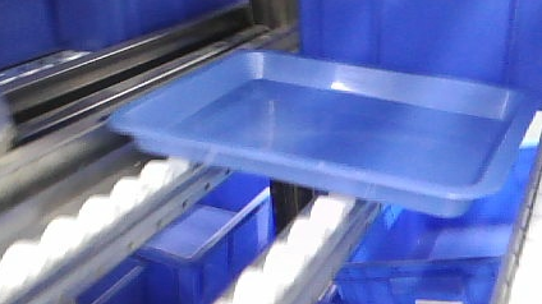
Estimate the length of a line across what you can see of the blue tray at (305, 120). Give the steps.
Real size ≈ 32.2 cm
Endpoints: (149, 92), (512, 159)
Size in pixels = √((512 − 149)² + (159 − 92)²) = 369 px
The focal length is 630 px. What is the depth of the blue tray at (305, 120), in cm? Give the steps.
Distance from the camera = focal length × real size ÷ size in pixels = 630 × 32.2 ÷ 369 = 55.0 cm
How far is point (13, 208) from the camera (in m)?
0.469
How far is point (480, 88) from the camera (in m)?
0.611
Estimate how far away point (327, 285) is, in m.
0.480
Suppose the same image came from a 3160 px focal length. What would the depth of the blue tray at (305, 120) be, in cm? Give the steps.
Distance from the camera = focal length × real size ÷ size in pixels = 3160 × 32.2 ÷ 369 = 275.8 cm
